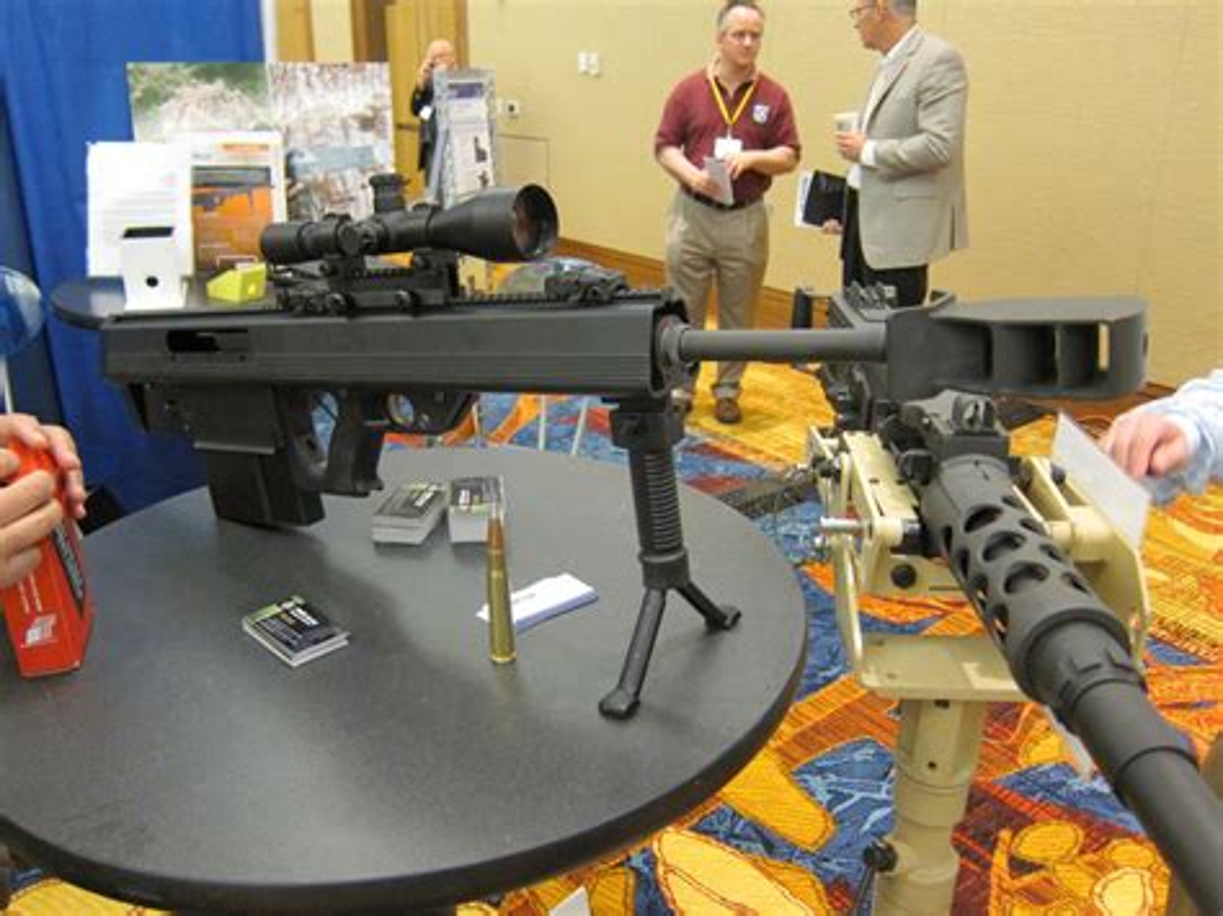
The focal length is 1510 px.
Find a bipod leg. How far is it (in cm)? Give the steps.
Pixel: (656, 540)
Opposite edges: (636, 708), (656, 401)
Size in pixels = √((656 − 636)² + (708 − 401)²) = 308 px
Real size ≈ 29.3 cm
Distance from the camera = focal length × real size / size in pixels = 1510 × 29.3 / 308 = 143.6 cm
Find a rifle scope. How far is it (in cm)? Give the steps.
Pixel: (427, 230)
Opposite edges: (259, 243), (556, 220)
Size in pixels = √((556 − 259)² + (243 − 220)²) = 298 px
Real size ≈ 28.2 cm
Distance from the camera = focal length × real size / size in pixels = 1510 × 28.2 / 298 = 142.9 cm
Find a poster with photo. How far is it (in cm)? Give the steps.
Pixel: (287, 107)
Opposite edges: (127, 78), (393, 150)
Size in pixels = √((393 − 127)² + (150 − 78)²) = 276 px
Real size ≈ 55.8 cm
Distance from the camera = focal length × real size / size in pixels = 1510 × 55.8 / 276 = 305.3 cm
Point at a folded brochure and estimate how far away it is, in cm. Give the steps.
Pixel: (545, 599)
Opposite edges: (483, 620), (589, 587)
Size in pixels = √((589 − 483)² + (620 − 587)²) = 111 px
Real size ≈ 11.6 cm
Distance from the camera = focal length × real size / size in pixels = 1510 × 11.6 / 111 = 157.8 cm
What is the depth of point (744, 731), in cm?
137.1
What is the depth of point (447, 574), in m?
1.663
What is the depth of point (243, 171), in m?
2.881
